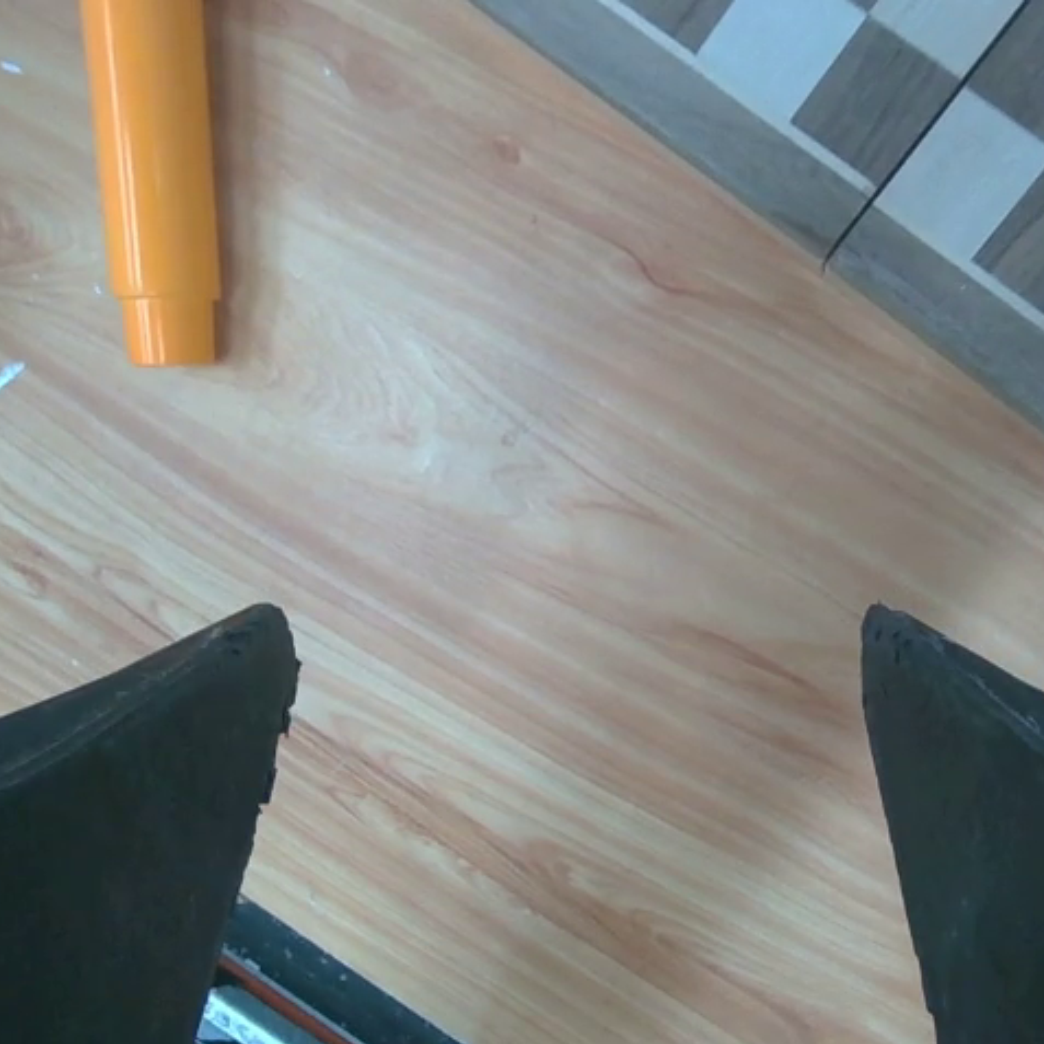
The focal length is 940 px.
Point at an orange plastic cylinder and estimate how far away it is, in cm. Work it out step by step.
Pixel: (165, 99)
Edges: (99, 185), (212, 177)
Apparent size = √((212 - 99)² + (185 - 177)²) = 113 px
Real size ≈ 3.3 cm
Depth = focal length · real size / apparent size = 940 · 3.3 / 113 = 27.5 cm
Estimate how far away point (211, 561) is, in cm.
31.3
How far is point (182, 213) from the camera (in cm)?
27.6
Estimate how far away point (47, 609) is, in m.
0.33
